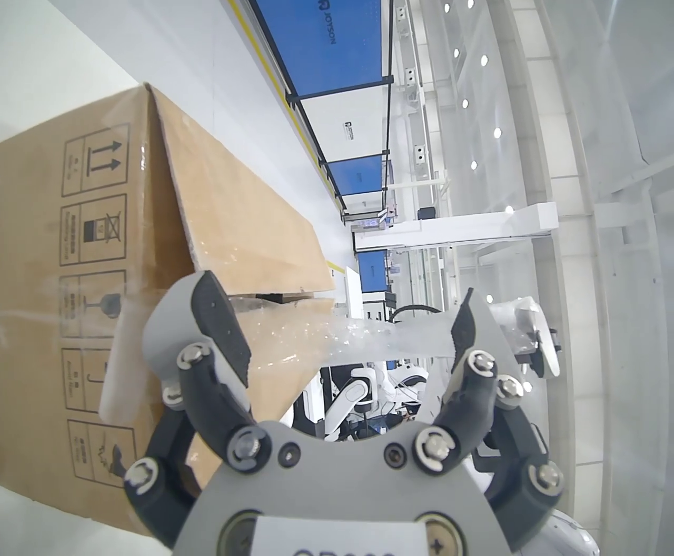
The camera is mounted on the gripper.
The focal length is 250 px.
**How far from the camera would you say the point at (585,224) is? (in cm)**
508.1 cm.

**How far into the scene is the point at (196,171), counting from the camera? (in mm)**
The depth is 141 mm.

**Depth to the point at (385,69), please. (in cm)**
That's 251.5 cm.

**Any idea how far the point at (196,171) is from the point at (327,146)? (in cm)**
Just about 414.3 cm.

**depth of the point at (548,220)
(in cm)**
It's roughly 539.9 cm from the lens.

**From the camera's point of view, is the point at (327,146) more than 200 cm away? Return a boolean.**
true

